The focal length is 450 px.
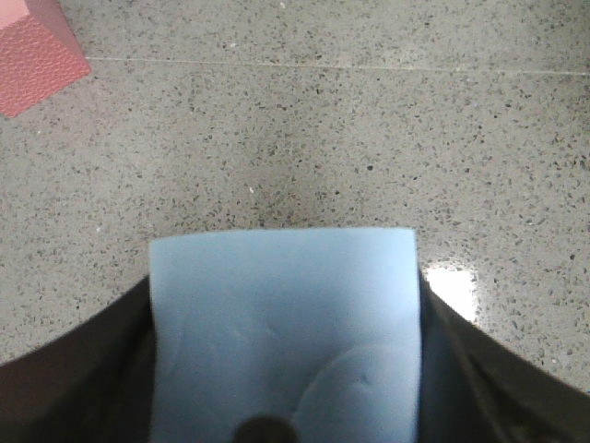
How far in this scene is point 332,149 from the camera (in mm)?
259

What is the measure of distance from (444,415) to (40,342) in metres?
0.242

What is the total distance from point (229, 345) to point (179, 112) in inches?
8.48

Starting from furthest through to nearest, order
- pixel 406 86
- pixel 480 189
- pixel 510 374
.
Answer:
1. pixel 406 86
2. pixel 480 189
3. pixel 510 374

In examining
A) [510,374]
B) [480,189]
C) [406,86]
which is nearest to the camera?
[510,374]

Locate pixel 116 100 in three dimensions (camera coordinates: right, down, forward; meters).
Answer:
(-0.113, -0.063, 0.286)

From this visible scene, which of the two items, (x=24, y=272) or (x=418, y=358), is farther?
(x=24, y=272)

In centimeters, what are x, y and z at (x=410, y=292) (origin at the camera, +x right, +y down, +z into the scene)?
(2.4, 1.9, 9.3)

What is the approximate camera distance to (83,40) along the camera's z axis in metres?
0.301

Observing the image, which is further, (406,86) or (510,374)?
(406,86)

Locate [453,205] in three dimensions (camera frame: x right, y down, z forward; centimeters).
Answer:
(8.4, 0.2, 24.3)

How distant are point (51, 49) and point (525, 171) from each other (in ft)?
0.896

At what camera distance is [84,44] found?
300 millimetres

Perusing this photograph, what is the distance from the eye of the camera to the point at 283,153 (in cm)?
26.3

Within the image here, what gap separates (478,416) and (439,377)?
0.014m

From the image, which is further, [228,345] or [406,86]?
[406,86]

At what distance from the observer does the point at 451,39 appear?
0.878 feet

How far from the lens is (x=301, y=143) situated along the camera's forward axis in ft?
0.863

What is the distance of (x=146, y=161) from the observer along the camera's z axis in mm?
273

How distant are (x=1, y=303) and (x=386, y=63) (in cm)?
26.4

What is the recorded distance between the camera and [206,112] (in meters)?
0.276

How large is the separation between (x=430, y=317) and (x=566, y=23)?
0.801ft

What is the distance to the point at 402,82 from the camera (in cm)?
26.4
